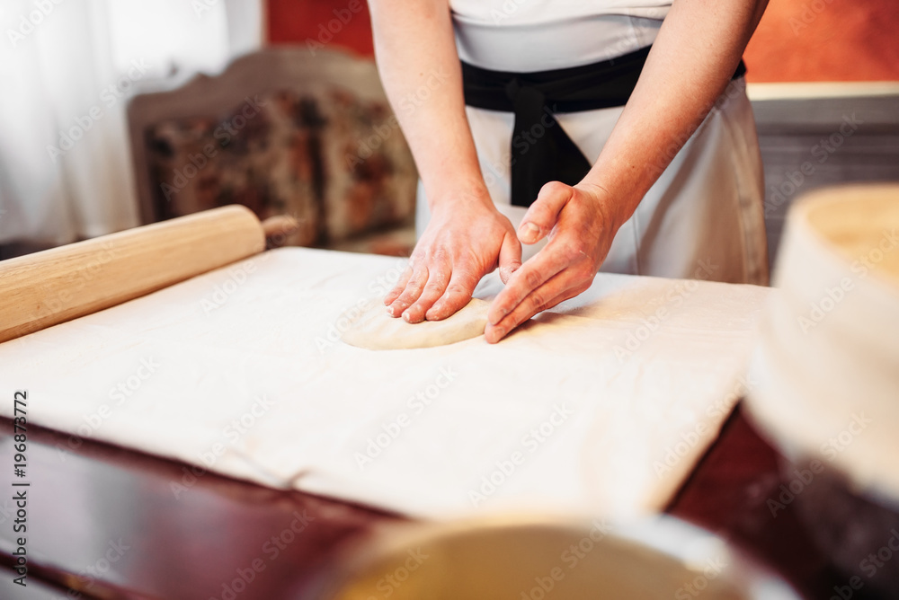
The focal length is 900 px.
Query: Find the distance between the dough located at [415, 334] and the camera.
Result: Around 97.9 cm
